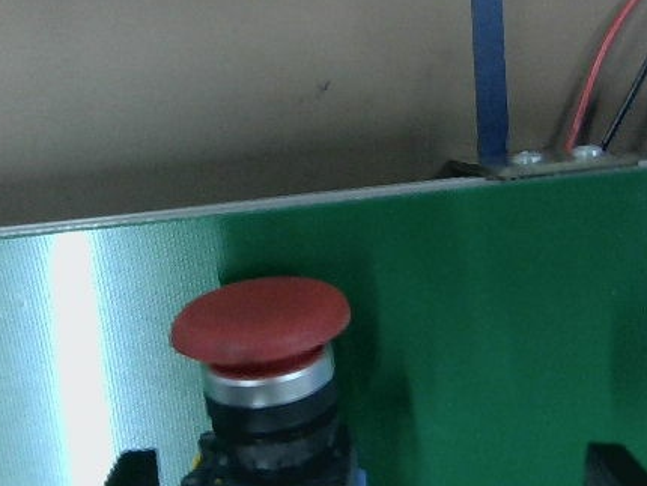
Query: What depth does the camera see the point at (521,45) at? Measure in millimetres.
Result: 228
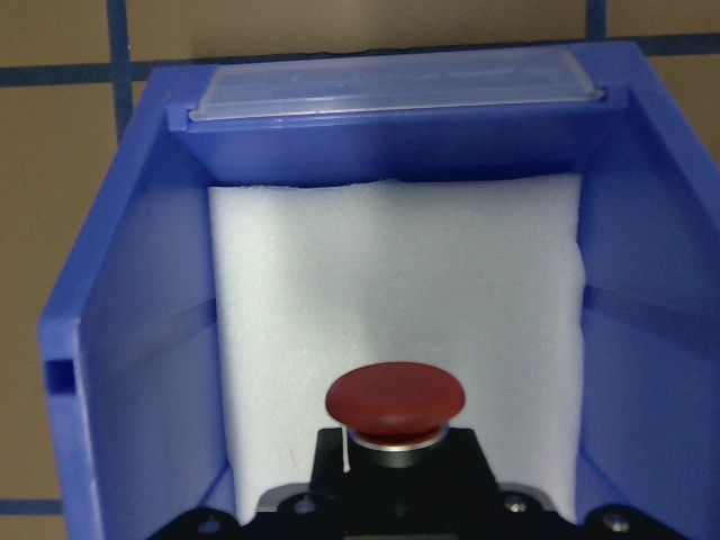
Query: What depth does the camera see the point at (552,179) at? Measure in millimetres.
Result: 235
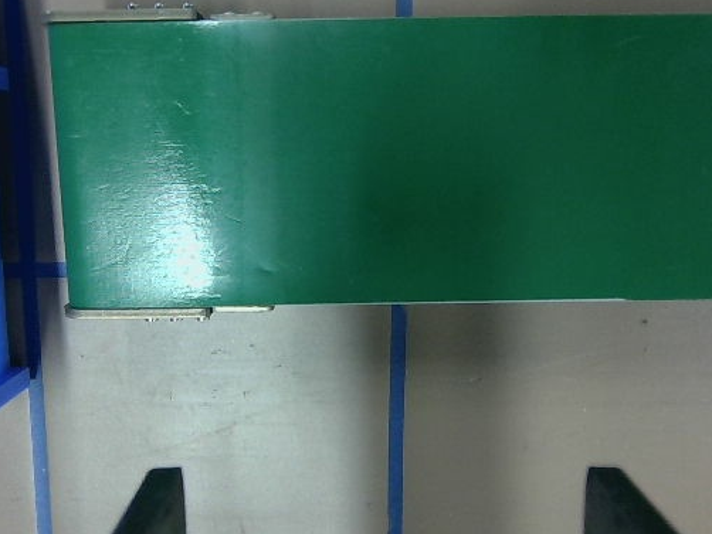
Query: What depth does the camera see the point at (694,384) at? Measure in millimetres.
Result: 450
